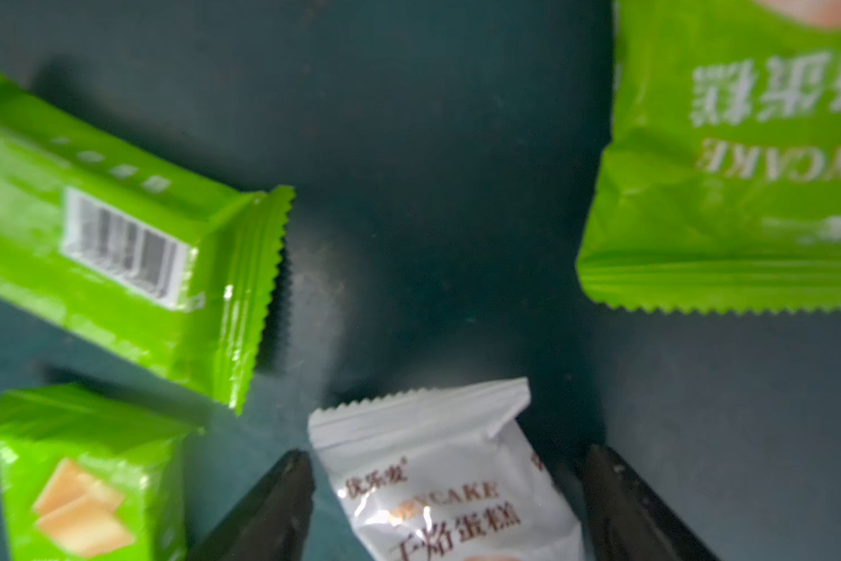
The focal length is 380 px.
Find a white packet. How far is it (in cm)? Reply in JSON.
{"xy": [464, 520], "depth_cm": 7.2}
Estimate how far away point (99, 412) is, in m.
0.10
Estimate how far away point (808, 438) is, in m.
0.09
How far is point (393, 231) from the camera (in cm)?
8.7
